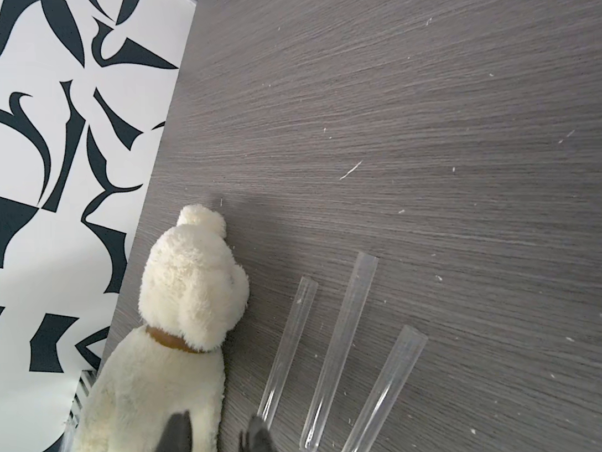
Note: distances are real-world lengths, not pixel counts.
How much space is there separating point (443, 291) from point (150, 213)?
515 mm

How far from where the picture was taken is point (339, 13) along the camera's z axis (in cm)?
40.9

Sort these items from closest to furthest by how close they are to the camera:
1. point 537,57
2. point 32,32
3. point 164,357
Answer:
point 537,57 < point 164,357 < point 32,32

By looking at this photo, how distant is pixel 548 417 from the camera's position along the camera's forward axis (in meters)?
0.221

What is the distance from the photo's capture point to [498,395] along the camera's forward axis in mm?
236

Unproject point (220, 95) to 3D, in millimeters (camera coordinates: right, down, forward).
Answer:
(-127, -186, 552)

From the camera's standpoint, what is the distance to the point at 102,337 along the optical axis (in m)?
0.651

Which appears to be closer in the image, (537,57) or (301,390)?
(537,57)

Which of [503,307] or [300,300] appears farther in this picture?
[300,300]

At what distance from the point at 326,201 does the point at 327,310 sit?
0.303ft

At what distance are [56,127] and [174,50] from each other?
0.896 ft

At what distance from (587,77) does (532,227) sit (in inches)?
3.35

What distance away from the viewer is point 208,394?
1.143 ft

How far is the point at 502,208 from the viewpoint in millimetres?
259

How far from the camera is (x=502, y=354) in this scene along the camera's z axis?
0.787 ft

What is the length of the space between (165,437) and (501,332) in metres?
0.217

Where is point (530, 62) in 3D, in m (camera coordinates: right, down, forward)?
(0.142, -0.098, 0.271)

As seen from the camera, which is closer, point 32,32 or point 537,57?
point 537,57

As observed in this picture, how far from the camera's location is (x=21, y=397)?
0.558 metres

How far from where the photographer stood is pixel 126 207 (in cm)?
65.9

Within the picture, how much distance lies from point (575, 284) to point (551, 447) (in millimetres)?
78

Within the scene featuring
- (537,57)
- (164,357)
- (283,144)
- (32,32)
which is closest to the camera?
(537,57)

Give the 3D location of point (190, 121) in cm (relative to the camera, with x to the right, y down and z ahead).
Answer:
(-19.1, -16.5, 60.4)
